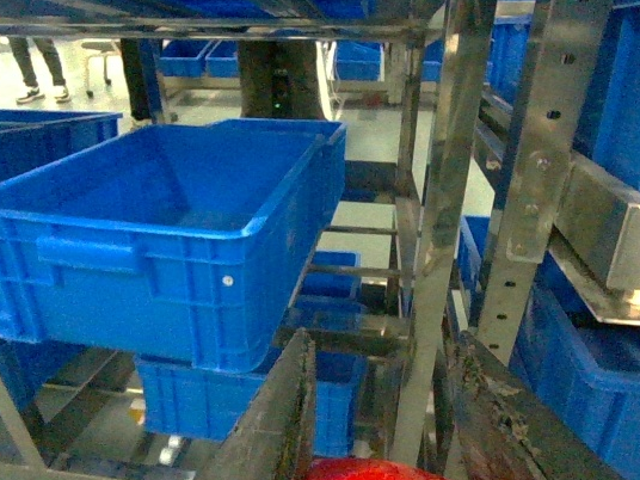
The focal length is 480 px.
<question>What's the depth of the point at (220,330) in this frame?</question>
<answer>47.6 cm</answer>
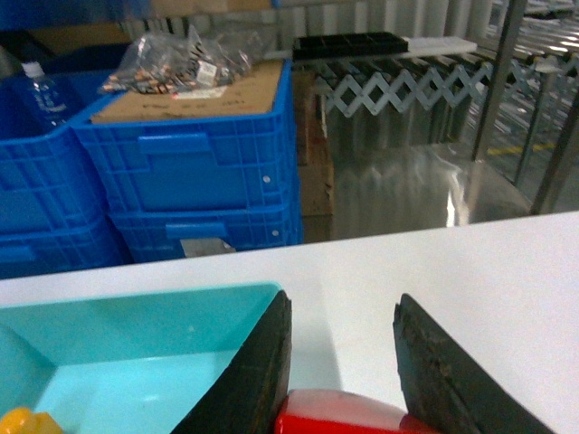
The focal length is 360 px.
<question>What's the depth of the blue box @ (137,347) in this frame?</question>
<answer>42.3 cm</answer>
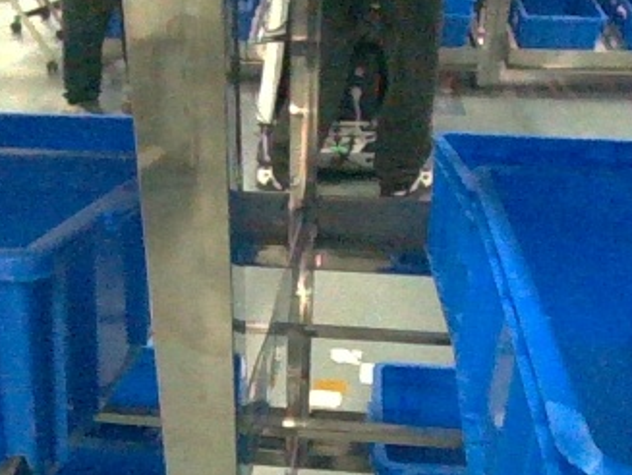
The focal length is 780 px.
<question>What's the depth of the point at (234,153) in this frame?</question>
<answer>33.9 cm</answer>
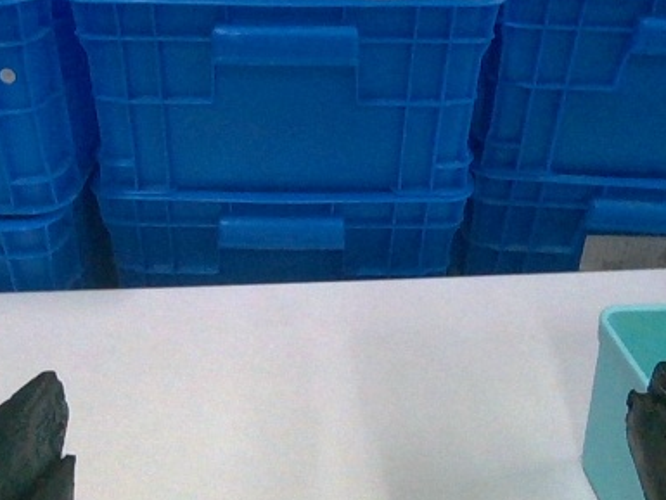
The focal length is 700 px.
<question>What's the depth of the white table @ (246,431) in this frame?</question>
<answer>42.8 cm</answer>
